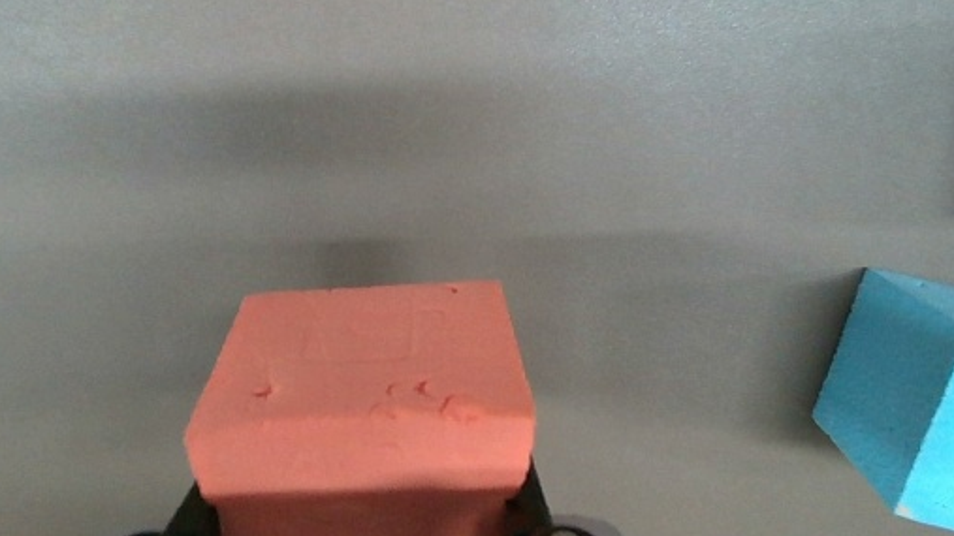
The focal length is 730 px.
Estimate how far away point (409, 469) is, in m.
0.13
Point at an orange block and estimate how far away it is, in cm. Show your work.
Position in the image: (360, 437)
Edge pixels: (194, 470), (525, 470)
Size in the image = 525 - 194 = 331 px
Actual size: about 5.8 cm
Depth = focal length * actual size / size in the image = 730 * 5.8 / 331 = 12.8 cm
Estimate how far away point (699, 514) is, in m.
0.27
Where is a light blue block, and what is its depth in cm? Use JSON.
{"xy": [919, 394], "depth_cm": 20.5}
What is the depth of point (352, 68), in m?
0.26
